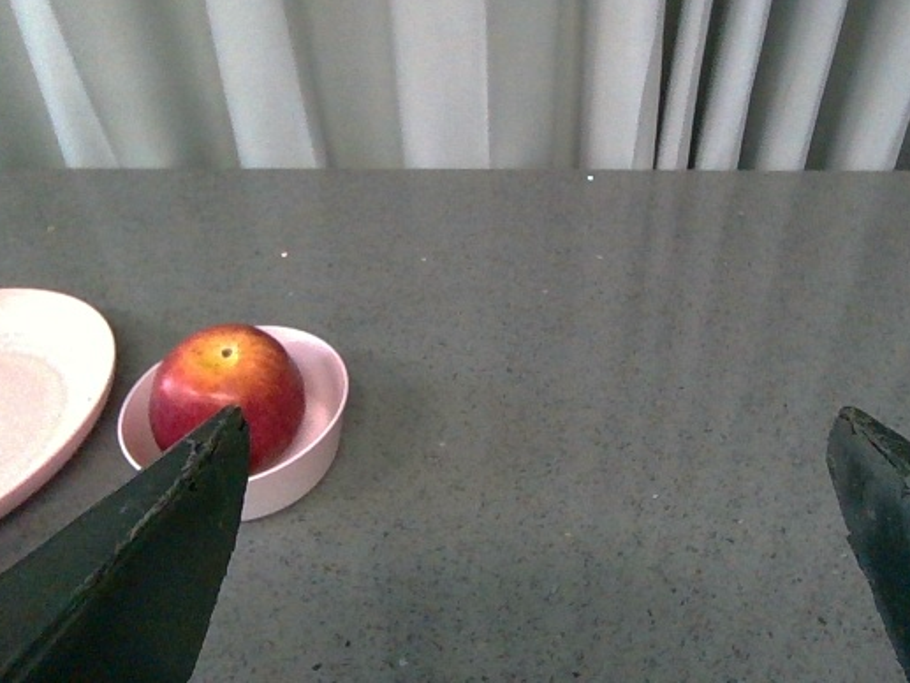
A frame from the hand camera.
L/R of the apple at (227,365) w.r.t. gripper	left
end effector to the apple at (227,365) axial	8.0 inches
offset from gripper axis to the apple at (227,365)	left by 5.3 inches, down by 5.8 inches
